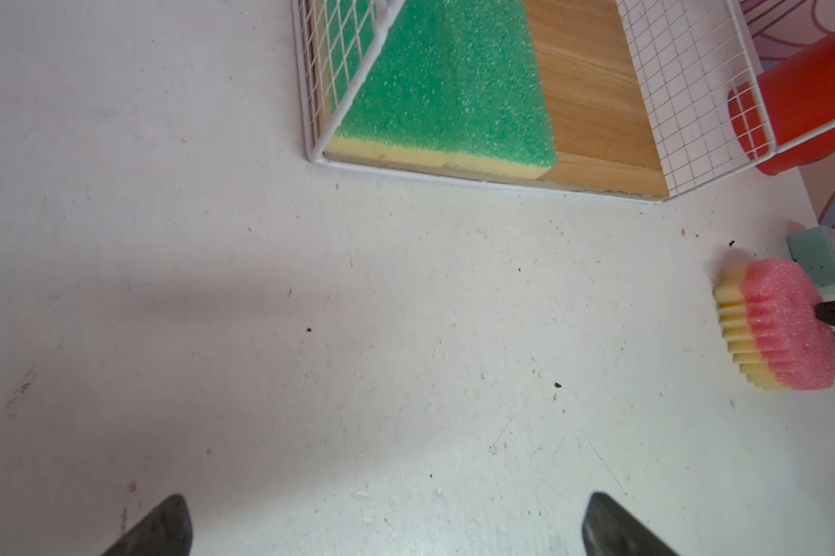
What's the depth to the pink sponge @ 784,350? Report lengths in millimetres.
320
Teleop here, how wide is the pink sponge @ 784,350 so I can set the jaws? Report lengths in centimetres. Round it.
7
